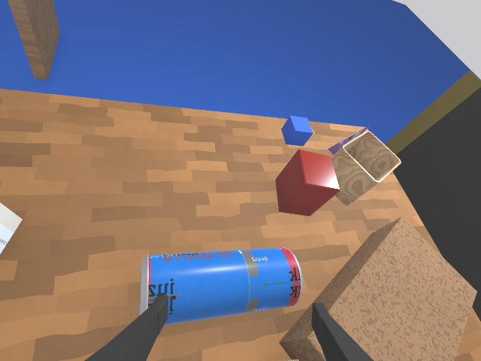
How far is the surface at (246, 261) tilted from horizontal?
Roughly 22°.
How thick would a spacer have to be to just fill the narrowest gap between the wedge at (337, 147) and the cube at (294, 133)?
Roughly 0.05 meters.
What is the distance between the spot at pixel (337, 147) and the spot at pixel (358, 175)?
Roughly 0.09 meters.
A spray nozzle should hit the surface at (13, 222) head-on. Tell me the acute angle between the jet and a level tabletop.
Roughly 16°.
